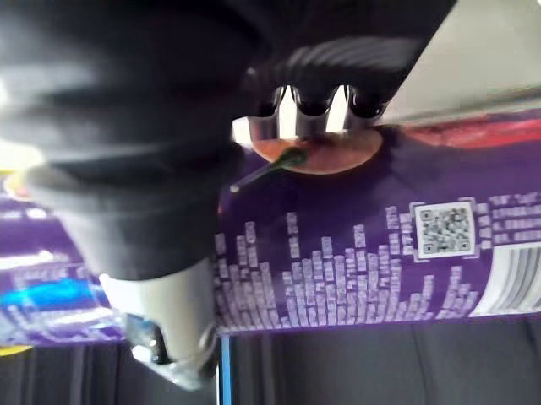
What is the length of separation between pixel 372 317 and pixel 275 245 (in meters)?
0.041

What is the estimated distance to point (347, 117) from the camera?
11.2 cm

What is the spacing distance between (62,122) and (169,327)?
52 millimetres

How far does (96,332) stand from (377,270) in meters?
0.097

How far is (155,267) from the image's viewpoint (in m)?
0.060

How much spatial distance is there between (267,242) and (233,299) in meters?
0.023

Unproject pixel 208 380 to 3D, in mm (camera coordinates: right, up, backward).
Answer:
(-18, -55, -83)

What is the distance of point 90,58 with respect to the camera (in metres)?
0.036

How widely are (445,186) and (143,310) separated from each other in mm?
93

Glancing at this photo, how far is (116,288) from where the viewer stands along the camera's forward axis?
0.206ft

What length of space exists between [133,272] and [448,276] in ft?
0.301

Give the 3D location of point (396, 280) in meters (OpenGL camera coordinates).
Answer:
(0.043, -0.022, -0.082)

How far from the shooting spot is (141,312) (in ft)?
0.211

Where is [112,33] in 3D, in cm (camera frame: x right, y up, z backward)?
(-2.1, 2.5, -3.5)

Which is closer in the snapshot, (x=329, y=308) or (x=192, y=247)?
(x=192, y=247)

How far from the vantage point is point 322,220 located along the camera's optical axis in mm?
80

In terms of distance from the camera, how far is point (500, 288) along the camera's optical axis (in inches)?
3.23

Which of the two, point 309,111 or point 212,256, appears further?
point 309,111

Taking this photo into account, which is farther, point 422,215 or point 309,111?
point 309,111

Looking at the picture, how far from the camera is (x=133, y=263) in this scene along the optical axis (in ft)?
0.192

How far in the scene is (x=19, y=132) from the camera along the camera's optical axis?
1.71 inches
